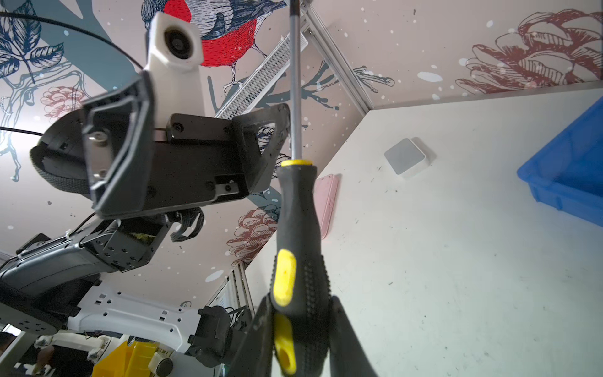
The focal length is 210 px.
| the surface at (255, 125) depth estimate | 0.176 m |
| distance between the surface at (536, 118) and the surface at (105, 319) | 0.796 m |
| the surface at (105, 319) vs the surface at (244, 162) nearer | the surface at (244, 162) |
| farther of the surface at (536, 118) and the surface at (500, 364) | the surface at (536, 118) |
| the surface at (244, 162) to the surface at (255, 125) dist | 0.033 m |
